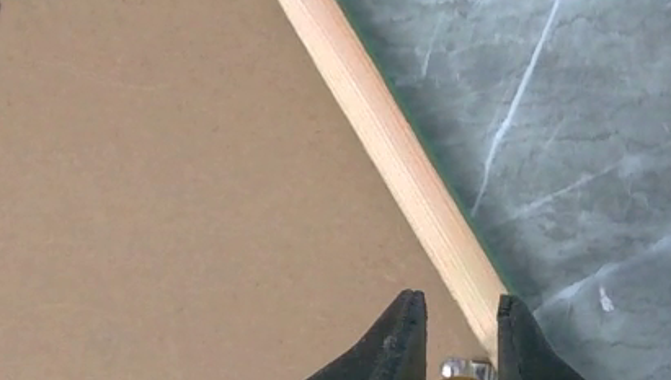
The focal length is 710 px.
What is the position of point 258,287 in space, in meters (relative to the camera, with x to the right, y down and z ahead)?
(-0.024, 0.033, 0.245)

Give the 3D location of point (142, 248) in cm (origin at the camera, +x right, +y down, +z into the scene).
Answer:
(-6.3, 2.0, 25.7)

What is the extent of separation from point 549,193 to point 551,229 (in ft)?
0.038

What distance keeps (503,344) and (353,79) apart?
12.8 cm

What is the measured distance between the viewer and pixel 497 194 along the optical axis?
223 mm

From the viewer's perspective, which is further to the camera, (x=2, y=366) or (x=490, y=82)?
(x=2, y=366)

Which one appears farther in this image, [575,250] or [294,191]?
[294,191]

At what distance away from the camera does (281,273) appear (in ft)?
0.797

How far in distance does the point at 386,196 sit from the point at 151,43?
93mm

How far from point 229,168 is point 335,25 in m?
0.061

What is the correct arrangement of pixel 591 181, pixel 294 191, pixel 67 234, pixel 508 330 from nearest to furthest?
pixel 508 330, pixel 591 181, pixel 294 191, pixel 67 234

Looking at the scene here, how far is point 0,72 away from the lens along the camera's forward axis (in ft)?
0.886

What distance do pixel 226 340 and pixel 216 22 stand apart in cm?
10.5

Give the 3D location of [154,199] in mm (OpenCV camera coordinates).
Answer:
(-59, 4, 255)

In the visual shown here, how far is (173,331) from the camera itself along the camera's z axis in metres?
0.254

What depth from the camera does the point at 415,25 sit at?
0.231 metres

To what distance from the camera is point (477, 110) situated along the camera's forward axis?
22.5 cm

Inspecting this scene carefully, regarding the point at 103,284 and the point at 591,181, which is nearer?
the point at 591,181

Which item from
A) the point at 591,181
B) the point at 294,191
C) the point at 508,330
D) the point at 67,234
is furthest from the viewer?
the point at 67,234

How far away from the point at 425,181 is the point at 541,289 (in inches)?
2.03

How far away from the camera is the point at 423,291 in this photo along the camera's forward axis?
0.229 metres

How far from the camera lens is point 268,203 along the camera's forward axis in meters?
0.244

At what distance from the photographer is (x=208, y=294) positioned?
0.821ft
